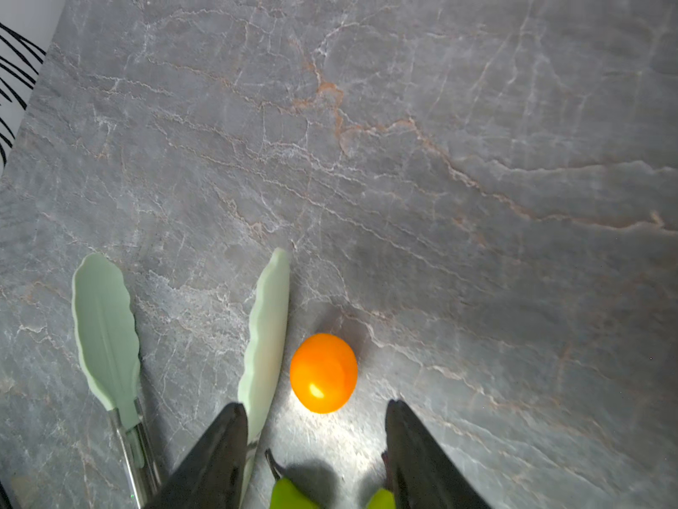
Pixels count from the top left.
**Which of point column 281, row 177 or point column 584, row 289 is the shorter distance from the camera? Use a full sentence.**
Of point column 281, row 177 and point column 584, row 289, the camera is closer to point column 584, row 289.

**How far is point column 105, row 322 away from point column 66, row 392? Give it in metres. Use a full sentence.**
Between point column 105, row 322 and point column 66, row 392, the distance is 0.100 meters.

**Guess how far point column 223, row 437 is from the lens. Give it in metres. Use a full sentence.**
Looking through the camera, point column 223, row 437 is about 0.074 meters away.

